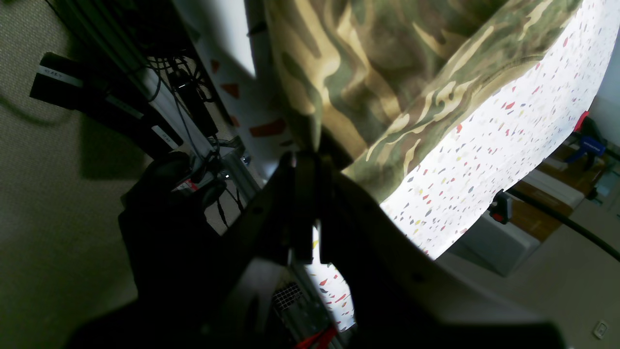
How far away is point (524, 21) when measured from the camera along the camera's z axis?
0.735 feet

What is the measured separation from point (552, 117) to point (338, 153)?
0.576 m

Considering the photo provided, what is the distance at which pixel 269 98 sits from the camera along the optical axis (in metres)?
0.136

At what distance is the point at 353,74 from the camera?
128 mm

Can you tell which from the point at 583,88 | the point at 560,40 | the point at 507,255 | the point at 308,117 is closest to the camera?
the point at 308,117

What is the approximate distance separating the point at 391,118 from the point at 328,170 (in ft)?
0.217

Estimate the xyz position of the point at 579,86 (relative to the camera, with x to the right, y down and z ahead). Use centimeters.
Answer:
(50.6, -16.7, 49.0)

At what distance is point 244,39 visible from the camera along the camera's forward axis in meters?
0.117

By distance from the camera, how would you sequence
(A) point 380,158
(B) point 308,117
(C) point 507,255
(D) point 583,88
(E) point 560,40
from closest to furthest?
(B) point 308,117, (A) point 380,158, (E) point 560,40, (D) point 583,88, (C) point 507,255

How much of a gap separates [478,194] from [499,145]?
0.120m

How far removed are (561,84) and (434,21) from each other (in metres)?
0.419

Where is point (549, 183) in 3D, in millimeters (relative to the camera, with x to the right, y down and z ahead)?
(1489, 54, 1636)

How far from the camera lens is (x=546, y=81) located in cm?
36.5

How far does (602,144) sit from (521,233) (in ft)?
3.331

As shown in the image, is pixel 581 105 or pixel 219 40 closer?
pixel 219 40

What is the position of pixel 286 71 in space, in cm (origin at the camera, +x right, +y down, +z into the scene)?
(-1.0, -4.2, 10.8)

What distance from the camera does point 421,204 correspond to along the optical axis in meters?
0.363

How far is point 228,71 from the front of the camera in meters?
0.125

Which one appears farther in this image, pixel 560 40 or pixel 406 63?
pixel 560 40

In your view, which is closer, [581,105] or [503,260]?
[581,105]

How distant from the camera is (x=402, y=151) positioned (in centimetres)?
21.2

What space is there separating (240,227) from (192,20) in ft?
0.300

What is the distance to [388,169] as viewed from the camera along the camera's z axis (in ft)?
0.683
